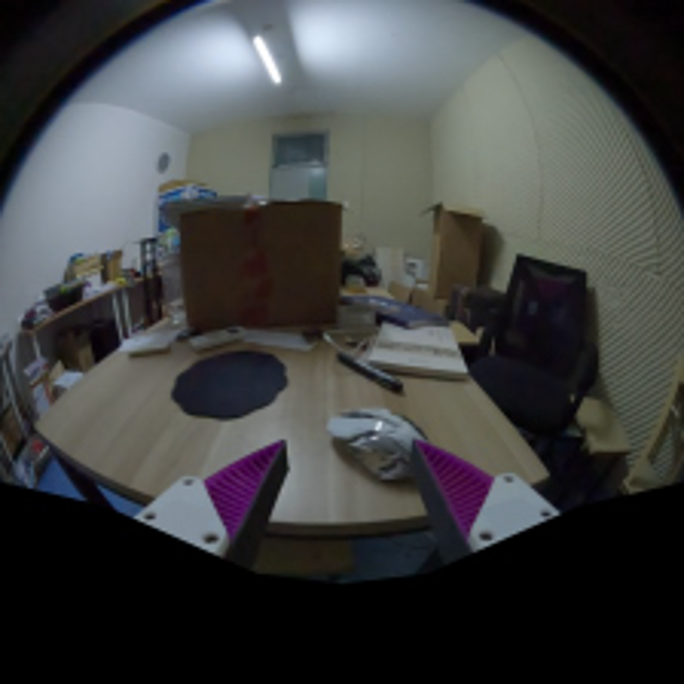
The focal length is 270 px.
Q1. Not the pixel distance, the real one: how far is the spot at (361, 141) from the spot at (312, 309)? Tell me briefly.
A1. Around 3.82 m, point to point.

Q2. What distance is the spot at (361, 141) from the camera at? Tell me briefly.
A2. 3.15 m or so.

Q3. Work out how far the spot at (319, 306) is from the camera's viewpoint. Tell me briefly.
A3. Around 0.68 m.

